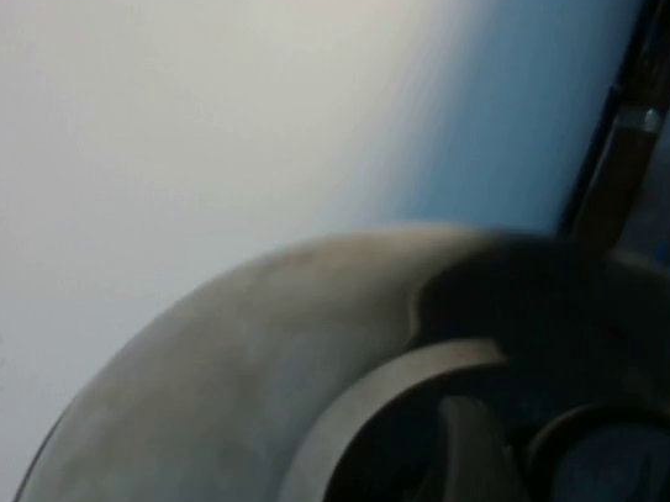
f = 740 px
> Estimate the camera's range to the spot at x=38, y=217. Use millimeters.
535 mm.
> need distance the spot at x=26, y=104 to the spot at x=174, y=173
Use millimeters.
113 mm.
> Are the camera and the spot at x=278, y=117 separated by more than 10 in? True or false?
True.
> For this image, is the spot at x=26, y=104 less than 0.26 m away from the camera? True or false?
False.
